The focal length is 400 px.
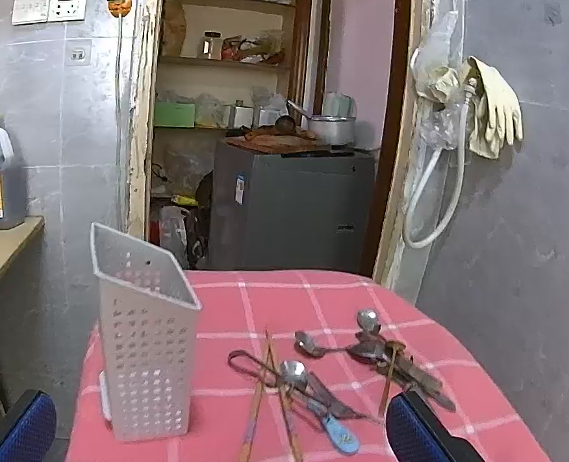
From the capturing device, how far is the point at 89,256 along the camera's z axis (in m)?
0.87

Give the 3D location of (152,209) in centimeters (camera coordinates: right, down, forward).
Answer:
(-64.0, -11.4, 188.0)

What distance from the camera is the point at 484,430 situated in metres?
0.35

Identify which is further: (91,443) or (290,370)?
(290,370)

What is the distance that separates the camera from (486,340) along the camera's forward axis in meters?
0.90

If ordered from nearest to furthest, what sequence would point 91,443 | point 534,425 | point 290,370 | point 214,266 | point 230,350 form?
1. point 91,443
2. point 290,370
3. point 230,350
4. point 534,425
5. point 214,266

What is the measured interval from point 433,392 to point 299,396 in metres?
0.15

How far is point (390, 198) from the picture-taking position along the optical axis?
112.9cm

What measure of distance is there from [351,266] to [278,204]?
412mm

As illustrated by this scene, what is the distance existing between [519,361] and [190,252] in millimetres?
1522

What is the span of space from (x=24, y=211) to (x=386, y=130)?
3.294 ft

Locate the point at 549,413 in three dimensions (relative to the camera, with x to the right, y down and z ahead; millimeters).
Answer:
(599, 362, 666)

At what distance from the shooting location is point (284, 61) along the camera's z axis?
2154mm

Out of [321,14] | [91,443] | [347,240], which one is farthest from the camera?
[321,14]

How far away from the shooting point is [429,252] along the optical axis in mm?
1155

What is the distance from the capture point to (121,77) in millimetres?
781

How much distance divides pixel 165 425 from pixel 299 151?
3.858 ft

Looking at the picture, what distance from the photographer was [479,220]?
0.96 meters

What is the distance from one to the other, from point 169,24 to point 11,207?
159.7 centimetres

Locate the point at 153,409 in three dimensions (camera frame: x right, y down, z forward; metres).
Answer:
(-0.105, 0.146, 0.293)

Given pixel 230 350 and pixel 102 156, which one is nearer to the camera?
pixel 230 350

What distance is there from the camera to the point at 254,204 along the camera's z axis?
1.35 meters

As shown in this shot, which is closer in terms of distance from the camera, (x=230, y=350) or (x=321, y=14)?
(x=230, y=350)
